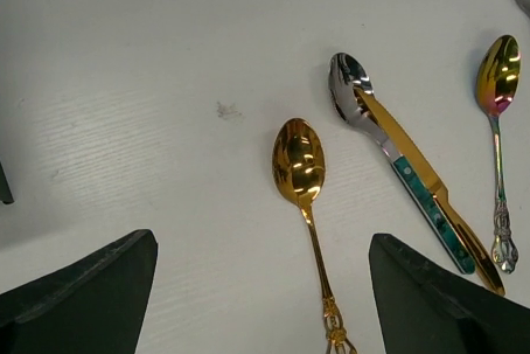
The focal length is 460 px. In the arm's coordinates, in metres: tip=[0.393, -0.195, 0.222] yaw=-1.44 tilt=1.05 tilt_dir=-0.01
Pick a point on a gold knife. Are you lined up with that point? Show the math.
Gold knife: at (443, 196)
Spot straight below the gripper: (206, 250)
Offset right in the image ≈ 0.193 m
Offset up in the image ≈ 0.047 m
Image right, in the arm's axes = (cos(yaw), sin(yaw)) = (cos(-1.44), sin(-1.44)) = (0.130, -0.991)
Image up, in the arm's axes = (-sin(yaw), cos(yaw)) = (0.991, 0.130)
Move = offset right × image right + offset up × image up = 0.193 × (0.130, -0.991) + 0.047 × (0.991, 0.130) = (0.072, -0.185) m
New position = tip + move = (0.393, -0.195) + (0.072, -0.185) = (0.465, -0.380) m
Distance to move = √(0.072² + (-0.185)²) = 0.199 m
Lined up (within 0.02 m)? 0.199 ≥ 0.02, so no
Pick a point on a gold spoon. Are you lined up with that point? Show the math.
Gold spoon: at (308, 219)
Spot straight below the gripper: (206, 250)
Offset right in the image ≈ 0.077 m
Offset up in the image ≈ 0.026 m
Image right, in the arm's axes = (cos(yaw), sin(yaw)) = (cos(-1.44), sin(-1.44)) = (0.130, -0.991)
Image up, in the arm's axes = (-sin(yaw), cos(yaw)) = (0.991, 0.130)
Move = offset right × image right + offset up × image up = 0.077 × (0.130, -0.991) + 0.026 × (0.991, 0.130) = (0.036, -0.073) m
New position = tip + move = (0.393, -0.195) + (0.036, -0.073) = (0.429, -0.268) m
Distance to move = √(0.036² + (-0.073)²) = 0.081 m
Lined up (within 0.02 m)? 0.081 ≥ 0.02, so no
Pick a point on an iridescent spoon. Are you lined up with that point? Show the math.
Iridescent spoon: at (499, 123)
Spot straight below the gripper: (206, 250)
Offset right in the image ≈ 0.253 m
Offset up in the image ≈ 0.116 m
Image right, in the arm's axes = (cos(yaw), sin(yaw)) = (cos(-1.44), sin(-1.44)) = (0.130, -0.991)
Image up, in the arm's axes = (-sin(yaw), cos(yaw)) = (0.991, 0.130)
Move = offset right × image right + offset up × image up = 0.253 × (0.130, -0.991) + 0.116 × (0.991, 0.130) = (0.148, -0.236) m
New position = tip + move = (0.393, -0.195) + (0.148, -0.236) = (0.541, -0.431) m
Distance to move = √(0.148² + (-0.236)²) = 0.279 m
Lined up (within 0.02 m)? 0.279 ≥ 0.02, so no
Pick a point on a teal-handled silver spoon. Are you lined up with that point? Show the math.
Teal-handled silver spoon: at (378, 136)
Spot straight below the gripper: (206, 250)
Offset right in the image ≈ 0.133 m
Offset up in the image ≈ 0.094 m
Image right, in the arm's axes = (cos(yaw), sin(yaw)) = (cos(-1.44), sin(-1.44)) = (0.130, -0.991)
Image up, in the arm's axes = (-sin(yaw), cos(yaw)) = (0.991, 0.130)
Move = offset right × image right + offset up × image up = 0.133 × (0.130, -0.991) + 0.094 × (0.991, 0.130) = (0.110, -0.120) m
New position = tip + move = (0.393, -0.195) + (0.110, -0.120) = (0.503, -0.315) m
Distance to move = √(0.110² + (-0.120)²) = 0.163 m
Lined up (within 0.02 m)? 0.163 ≥ 0.02, so no
